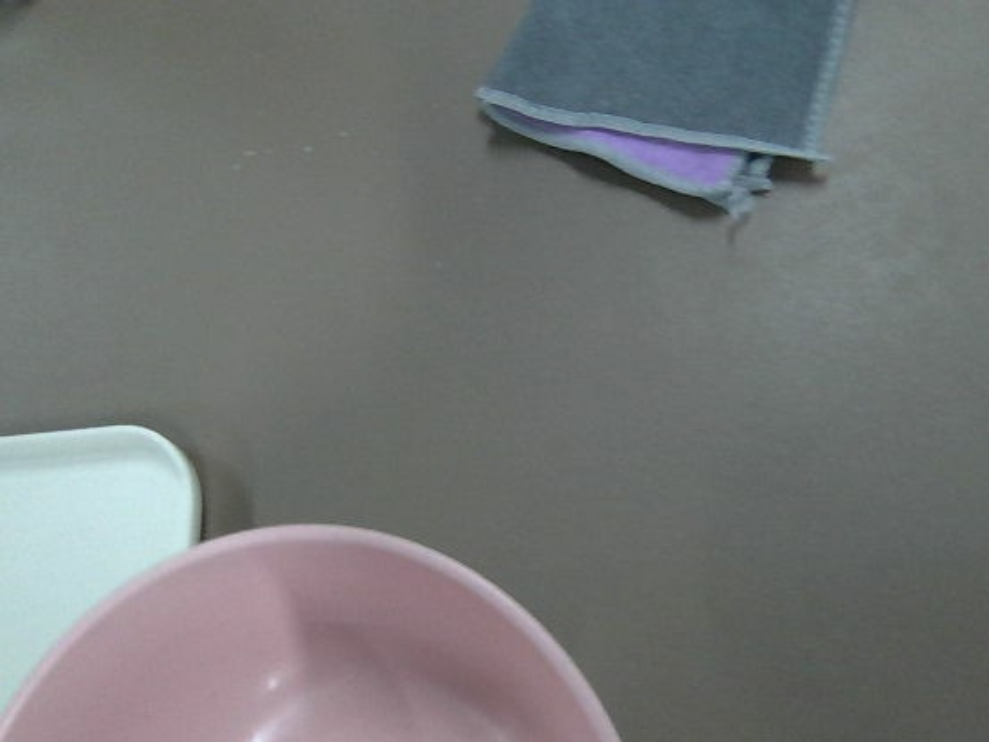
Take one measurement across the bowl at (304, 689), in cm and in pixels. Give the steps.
Real size: about 12.2 cm
Opposite edges: (20, 691), (591, 691)
Apparent size = 591 - 20 = 571 px
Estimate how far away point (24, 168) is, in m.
0.381
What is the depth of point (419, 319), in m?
0.323
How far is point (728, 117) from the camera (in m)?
0.310
